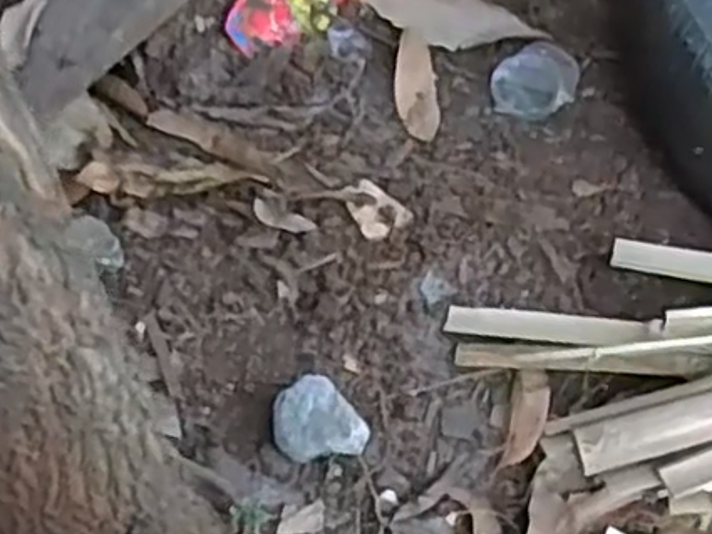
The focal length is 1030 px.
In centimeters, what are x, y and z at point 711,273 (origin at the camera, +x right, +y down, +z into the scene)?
(32.2, 0.6, 90.4)

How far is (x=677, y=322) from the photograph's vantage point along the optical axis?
783 millimetres

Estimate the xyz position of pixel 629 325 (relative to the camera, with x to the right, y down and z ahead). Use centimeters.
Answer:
(24.5, 5.2, 89.9)

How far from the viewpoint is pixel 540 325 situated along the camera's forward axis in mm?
939

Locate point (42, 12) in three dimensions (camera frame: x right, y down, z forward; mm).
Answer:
(-290, -236, 1056)

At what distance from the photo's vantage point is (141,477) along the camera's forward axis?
0.602m

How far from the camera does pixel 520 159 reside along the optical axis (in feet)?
3.483

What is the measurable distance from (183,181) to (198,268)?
86 mm

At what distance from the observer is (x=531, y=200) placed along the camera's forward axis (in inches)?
40.55

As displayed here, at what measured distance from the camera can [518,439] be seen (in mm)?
885

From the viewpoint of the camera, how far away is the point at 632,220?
100.5 cm

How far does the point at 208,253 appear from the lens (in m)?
1.044

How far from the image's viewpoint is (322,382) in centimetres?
89.9

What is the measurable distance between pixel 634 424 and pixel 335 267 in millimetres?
351
